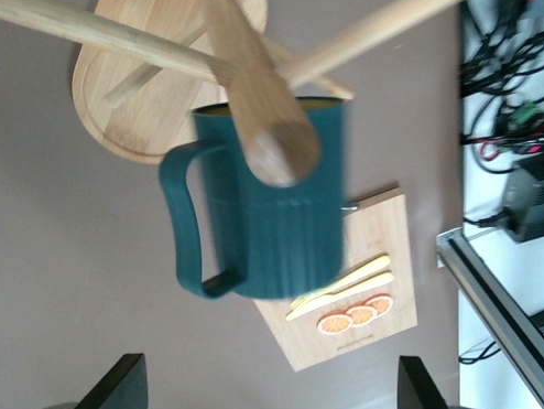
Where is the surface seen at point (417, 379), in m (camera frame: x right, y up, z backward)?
(0.045, -0.053, -0.126)

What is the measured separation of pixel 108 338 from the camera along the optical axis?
615 millimetres

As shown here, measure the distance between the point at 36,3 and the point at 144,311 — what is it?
52.4 cm

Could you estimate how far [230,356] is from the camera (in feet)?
2.324

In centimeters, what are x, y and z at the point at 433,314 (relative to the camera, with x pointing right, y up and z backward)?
(30.1, -20.6, -77.2)

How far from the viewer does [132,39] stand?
0.144m

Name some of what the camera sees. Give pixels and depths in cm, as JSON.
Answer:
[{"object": "cup", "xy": [273, 218], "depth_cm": 17.3}]

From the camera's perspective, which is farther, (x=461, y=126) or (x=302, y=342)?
(x=302, y=342)

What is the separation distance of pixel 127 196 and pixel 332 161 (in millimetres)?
359

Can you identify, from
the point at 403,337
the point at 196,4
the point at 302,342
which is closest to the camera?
the point at 196,4

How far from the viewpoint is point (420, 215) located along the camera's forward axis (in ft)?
1.950

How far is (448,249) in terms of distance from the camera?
621 mm

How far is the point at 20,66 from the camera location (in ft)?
1.236

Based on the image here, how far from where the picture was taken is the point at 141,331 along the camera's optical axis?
0.620 metres

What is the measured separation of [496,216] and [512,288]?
255 millimetres

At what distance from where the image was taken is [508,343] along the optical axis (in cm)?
50.1

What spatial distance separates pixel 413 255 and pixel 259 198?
20.93 inches

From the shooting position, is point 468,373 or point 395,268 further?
point 468,373
